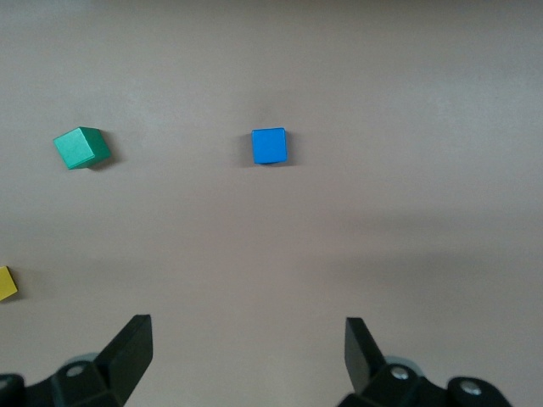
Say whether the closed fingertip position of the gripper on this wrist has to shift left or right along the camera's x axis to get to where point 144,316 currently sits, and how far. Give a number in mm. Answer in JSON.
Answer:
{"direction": "left", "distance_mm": 48}

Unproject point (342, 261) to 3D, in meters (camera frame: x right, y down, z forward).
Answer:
(0.117, 0.097, 0.560)

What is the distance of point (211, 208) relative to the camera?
54.7 centimetres

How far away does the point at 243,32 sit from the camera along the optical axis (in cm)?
50.4

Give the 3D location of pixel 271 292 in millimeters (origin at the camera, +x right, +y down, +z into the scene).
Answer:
(-5, 153, 571)

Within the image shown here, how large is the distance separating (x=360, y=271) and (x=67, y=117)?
0.547 m

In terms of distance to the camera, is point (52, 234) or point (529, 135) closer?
point (529, 135)

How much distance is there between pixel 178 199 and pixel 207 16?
290 mm

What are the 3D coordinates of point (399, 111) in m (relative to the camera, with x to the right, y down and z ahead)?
(0.200, -0.149, 0.520)

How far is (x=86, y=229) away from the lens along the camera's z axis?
0.556 m

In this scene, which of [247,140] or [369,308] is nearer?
[247,140]

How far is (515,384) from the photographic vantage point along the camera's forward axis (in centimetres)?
59.6

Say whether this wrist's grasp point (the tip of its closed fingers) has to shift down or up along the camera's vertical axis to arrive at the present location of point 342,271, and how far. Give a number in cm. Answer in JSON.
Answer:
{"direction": "down", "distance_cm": 5.5}

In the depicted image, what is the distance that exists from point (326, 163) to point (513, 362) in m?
0.500

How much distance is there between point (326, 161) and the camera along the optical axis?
53.3 cm

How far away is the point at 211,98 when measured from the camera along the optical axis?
520 millimetres

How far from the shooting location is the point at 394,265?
1.842ft

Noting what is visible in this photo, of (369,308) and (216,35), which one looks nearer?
(216,35)

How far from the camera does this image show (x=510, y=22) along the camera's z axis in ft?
1.634

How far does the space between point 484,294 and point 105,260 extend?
2.170 feet

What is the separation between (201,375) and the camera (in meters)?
0.601

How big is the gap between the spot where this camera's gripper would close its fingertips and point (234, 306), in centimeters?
43.3

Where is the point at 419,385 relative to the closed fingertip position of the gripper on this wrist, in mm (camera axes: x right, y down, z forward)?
(56, -4, -63)

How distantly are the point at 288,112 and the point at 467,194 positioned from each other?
1.067 ft

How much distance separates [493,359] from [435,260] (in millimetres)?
222
